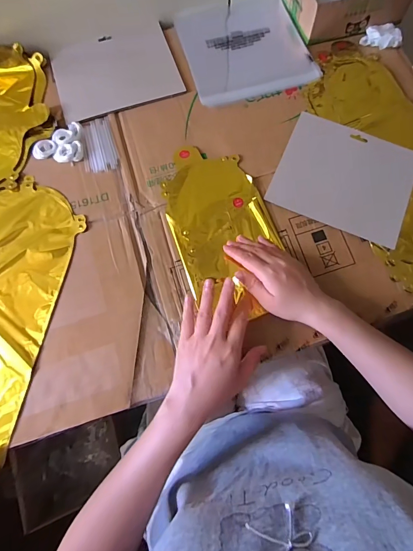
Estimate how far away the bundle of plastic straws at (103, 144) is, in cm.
50.2
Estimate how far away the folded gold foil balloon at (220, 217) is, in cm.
46.4
